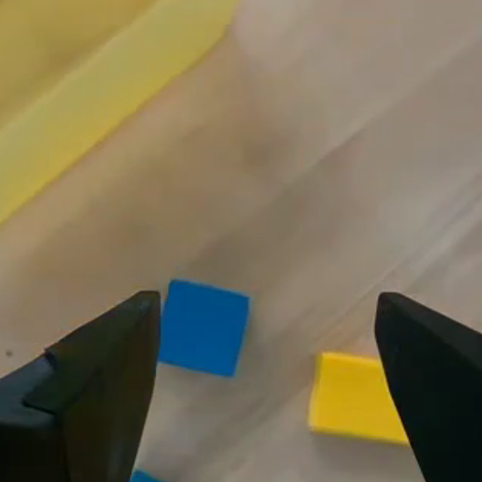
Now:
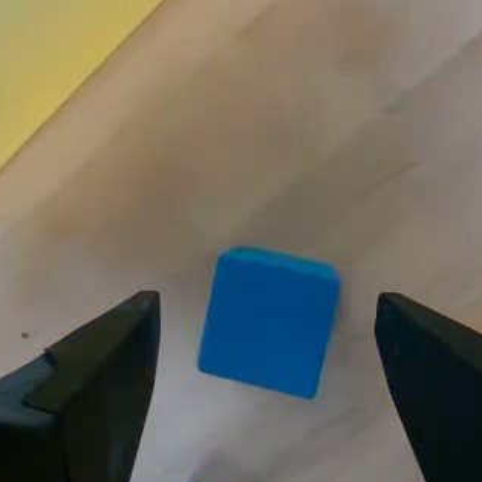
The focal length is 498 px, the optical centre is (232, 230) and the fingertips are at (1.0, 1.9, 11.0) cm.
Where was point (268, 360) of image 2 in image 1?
[201, 354]
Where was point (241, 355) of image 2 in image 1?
[181, 352]
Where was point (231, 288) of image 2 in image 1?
[177, 304]
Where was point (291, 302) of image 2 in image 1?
[216, 313]
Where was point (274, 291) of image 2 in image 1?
[204, 306]
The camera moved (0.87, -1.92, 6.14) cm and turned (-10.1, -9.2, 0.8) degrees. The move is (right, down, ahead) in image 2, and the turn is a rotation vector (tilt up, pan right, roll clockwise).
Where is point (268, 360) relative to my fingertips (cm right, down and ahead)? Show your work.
Same point in image 1: (201, 354)
Lens distortion: small
Corrected for the turn = (201, 354) rotated by (10.1, 9.2, -0.8) degrees = (282, 264)
Shift in y = 264 - 360 = -96 px
Pixels from centre = 264 - 230 = 34 px
Depth = (focal length * move down - pixels from centre * move ahead) / shift = (498 * (-1.92) - 34 * 6.14) / (-96) = (-956.16 - 208.76) / (-96) = -1164.92 / (-96) = 12.1 cm
Right of the camera = (x - centre x) * depth / focal length = (268 - 232) * 12.1 / 498 = 0.9 cm
Down from the camera = (y - centre y) * depth / focal length = (360 - 230) * 12.1 / 498 = 3.2 cm
Offset = (right, down, depth) - fingertips = (0.9, 3.2, 12.1) - (1.0, 1.9, 11.0) = (-0.1, 1.3, 1.1) cm
Would closing now pinch that exact spot? maybe
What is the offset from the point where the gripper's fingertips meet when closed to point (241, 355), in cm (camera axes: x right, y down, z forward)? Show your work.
Same point in image 1: (181, 352)
Lens distortion: small
Corrected for the turn = (181, 352) rotated by (10.1, 9.2, -0.8) degrees = (263, 262)
Shift in y = 262 - 355 = -93 px
Pixels from centre = 262 - 230 = 32 px
Depth = (focal length * move down - pixels from centre * move ahead) / shift = (498 * (-1.92) - 32 * 6.14) / (-93) = (-956.16 - 196.48) / (-93) = -1152.64 / (-93) = 12.4 cm
Right of the camera = (x - centre x) * depth / focal length = (241 - 232) * 12.4 / 498 = 0.2 cm
Down from the camera = (y - centre y) * depth / focal length = (355 - 230) * 12.4 / 498 = 3.1 cm
Offset = (right, down, depth) - fingertips = (0.2, 3.1, 12.4) - (1.0, 1.9, 11.0) = (-0.8, 1.2, 1.4) cm
Would closing now pinch that exact spot? maybe
